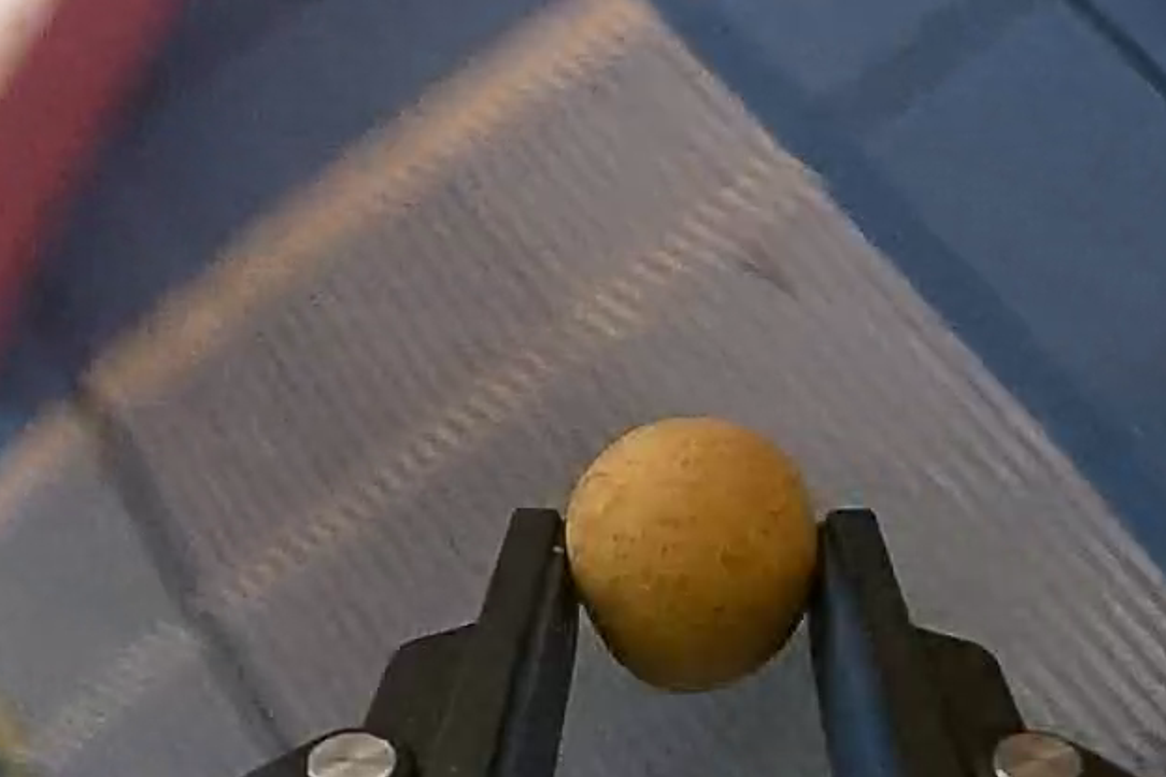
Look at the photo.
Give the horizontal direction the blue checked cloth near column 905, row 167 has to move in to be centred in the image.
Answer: Left.
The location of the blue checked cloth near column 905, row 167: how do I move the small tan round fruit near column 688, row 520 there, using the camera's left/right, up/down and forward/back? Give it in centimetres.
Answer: 3.0cm to the right, 3.6cm up and 5.3cm forward.
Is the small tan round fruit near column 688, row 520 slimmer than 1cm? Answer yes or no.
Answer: No.
